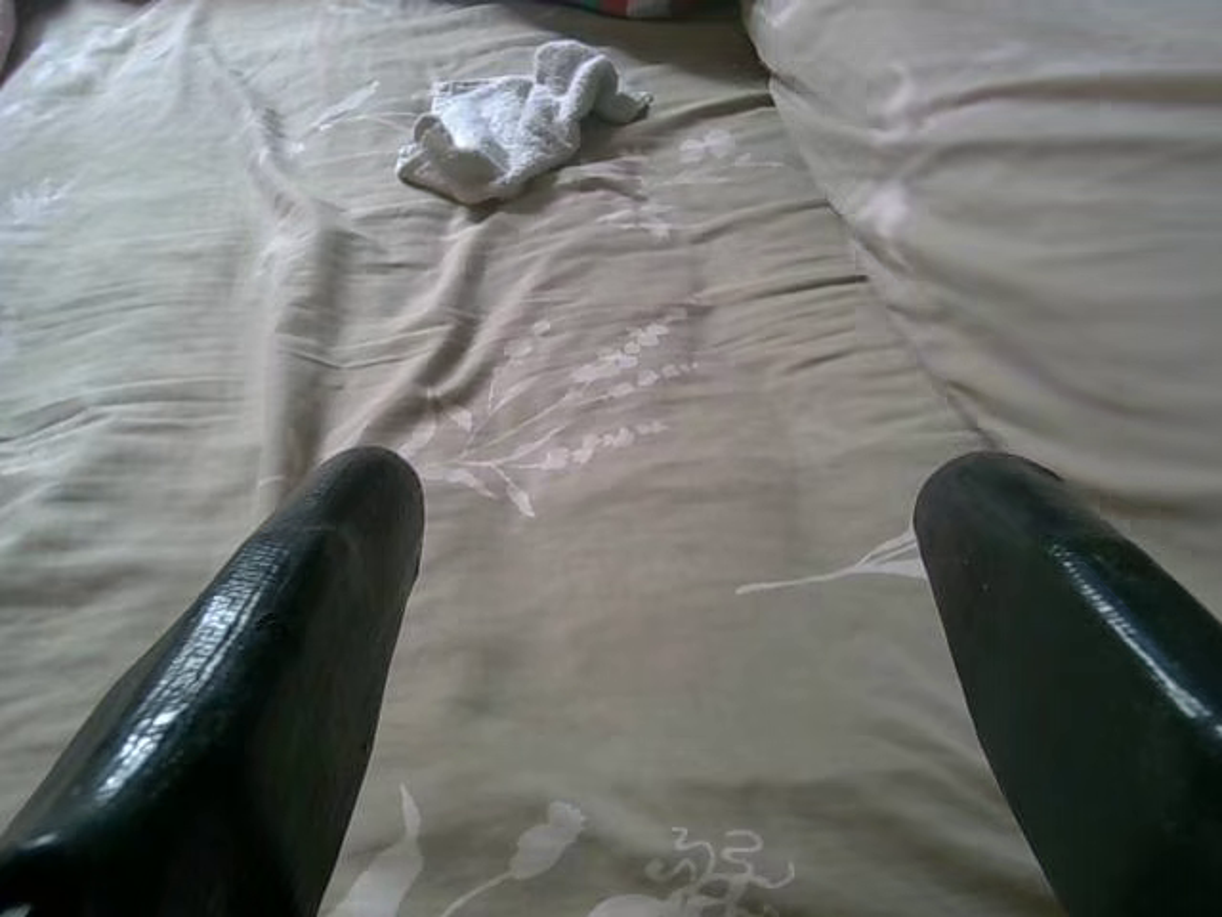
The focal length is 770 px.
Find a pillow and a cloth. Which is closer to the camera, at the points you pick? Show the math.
Pillow: pixel (1016, 157), depth: about 33.7 cm
Cloth: pixel (499, 132), depth: about 57.4 cm
Comparison: 33.7 < 57.4
Closer: pillow
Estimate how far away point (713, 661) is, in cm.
31.1
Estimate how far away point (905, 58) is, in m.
0.41
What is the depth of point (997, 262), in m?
0.35
